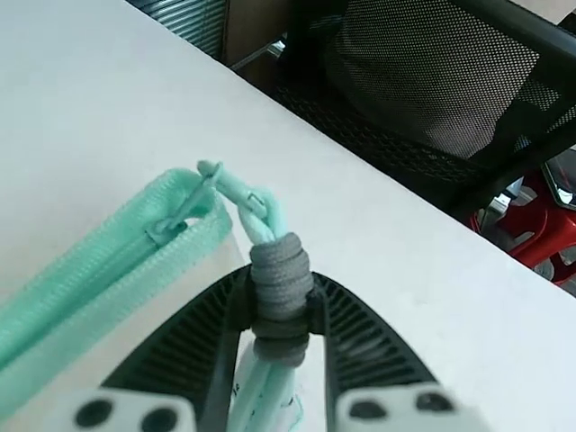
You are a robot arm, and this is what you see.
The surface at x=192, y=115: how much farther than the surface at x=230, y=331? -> 333 mm
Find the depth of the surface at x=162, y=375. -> 89 mm
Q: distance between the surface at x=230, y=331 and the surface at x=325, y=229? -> 315 mm
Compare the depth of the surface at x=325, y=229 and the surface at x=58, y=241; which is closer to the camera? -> The surface at x=58, y=241
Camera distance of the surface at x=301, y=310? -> 124 mm
